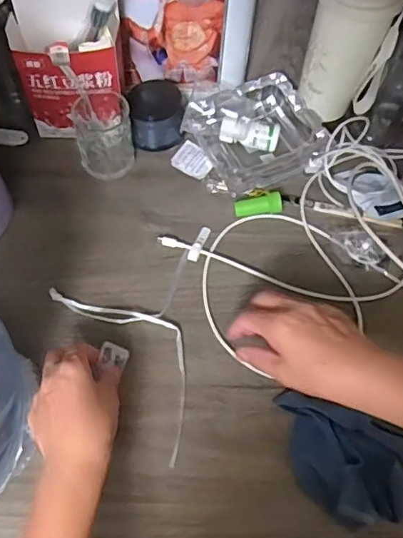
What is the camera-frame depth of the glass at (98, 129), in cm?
62.2
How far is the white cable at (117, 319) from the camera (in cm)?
53.1
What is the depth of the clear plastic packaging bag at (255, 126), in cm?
63.0
